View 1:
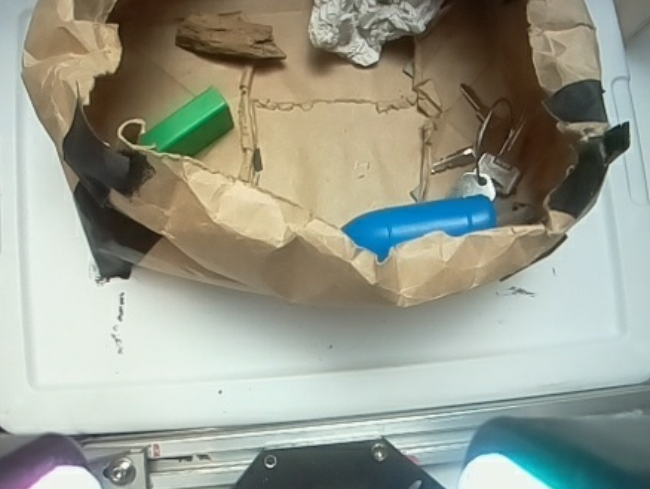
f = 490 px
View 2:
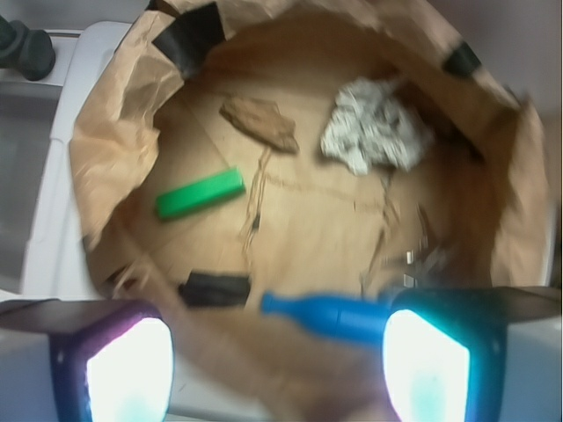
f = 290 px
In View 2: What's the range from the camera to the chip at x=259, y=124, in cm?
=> 23.0 centimeters.
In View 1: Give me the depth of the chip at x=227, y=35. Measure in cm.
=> I'd say 30.9 centimeters.
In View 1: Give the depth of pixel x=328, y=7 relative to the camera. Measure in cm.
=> 30.6 centimeters.
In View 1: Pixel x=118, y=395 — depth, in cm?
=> 27.7 centimeters.
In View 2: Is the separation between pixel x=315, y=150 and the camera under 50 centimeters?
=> Yes.
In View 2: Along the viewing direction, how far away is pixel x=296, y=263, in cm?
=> 23.6 centimeters from the camera.
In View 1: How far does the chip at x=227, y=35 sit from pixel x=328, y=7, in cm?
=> About 6.4 centimeters, straight-line.
